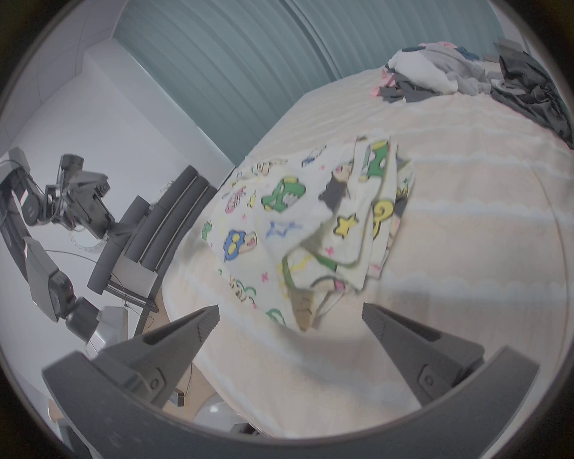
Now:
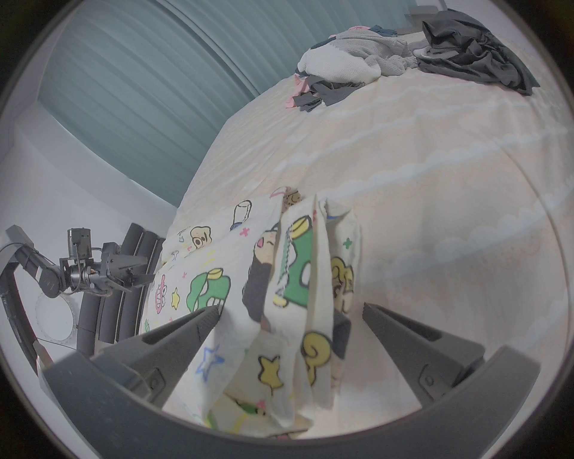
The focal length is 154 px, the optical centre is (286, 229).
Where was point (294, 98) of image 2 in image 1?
[380, 88]
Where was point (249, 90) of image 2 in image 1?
[331, 71]
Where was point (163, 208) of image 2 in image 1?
[222, 160]
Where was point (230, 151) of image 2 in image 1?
[310, 119]
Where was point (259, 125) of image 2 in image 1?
[342, 103]
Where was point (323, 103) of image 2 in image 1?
[404, 99]
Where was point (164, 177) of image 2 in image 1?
[229, 132]
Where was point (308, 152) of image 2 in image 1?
[386, 130]
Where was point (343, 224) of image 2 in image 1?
[404, 170]
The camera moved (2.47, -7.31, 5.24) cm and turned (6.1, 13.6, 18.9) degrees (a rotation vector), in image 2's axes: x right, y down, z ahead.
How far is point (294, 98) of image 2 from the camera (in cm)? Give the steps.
In image 1: (380, 88)
Lens distortion: too large to triangulate
Depth ≈ 27.7 cm
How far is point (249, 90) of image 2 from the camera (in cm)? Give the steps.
In image 1: (331, 71)
Lens distortion: too large to triangulate
Depth ≈ 94.8 cm
